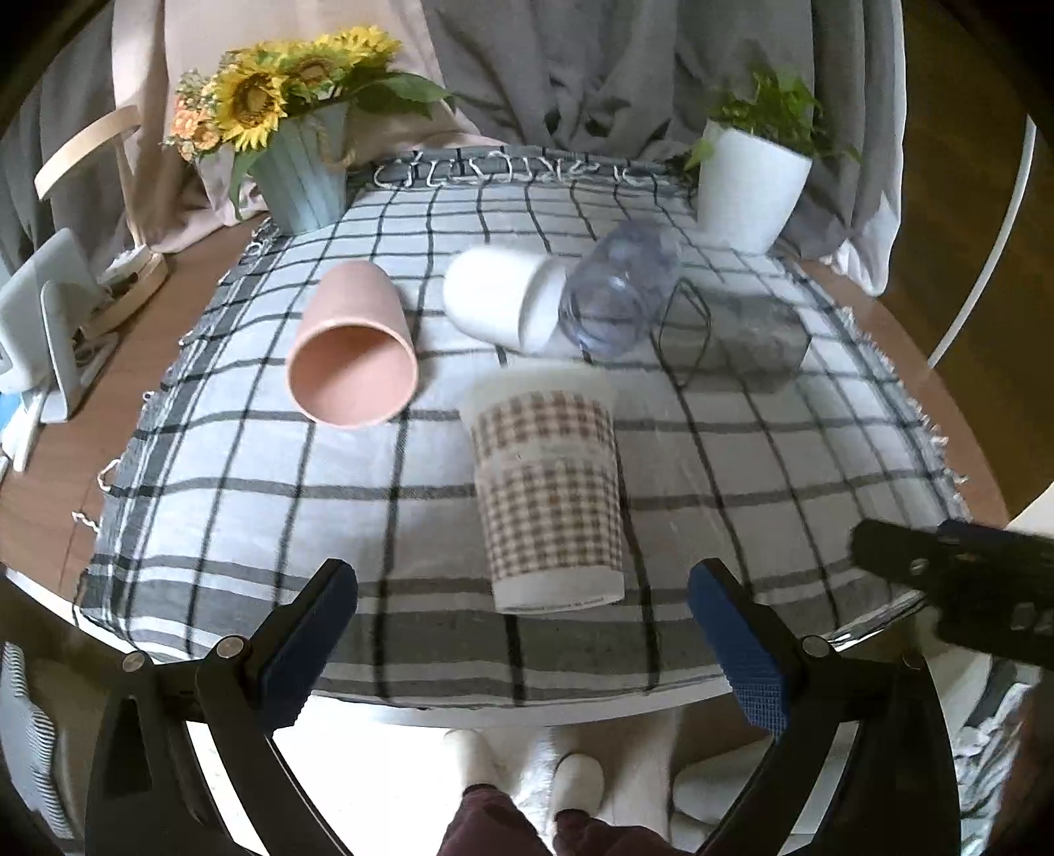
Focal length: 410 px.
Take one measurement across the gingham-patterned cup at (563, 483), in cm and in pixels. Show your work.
Real size ≈ 5.8 cm
Opposite edges: (476, 496), (619, 475)
Size in the image = √((619 − 476)² + (496 − 475)²) = 145 px
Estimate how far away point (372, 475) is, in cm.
20.7
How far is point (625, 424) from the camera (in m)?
0.23
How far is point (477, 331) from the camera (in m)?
0.25
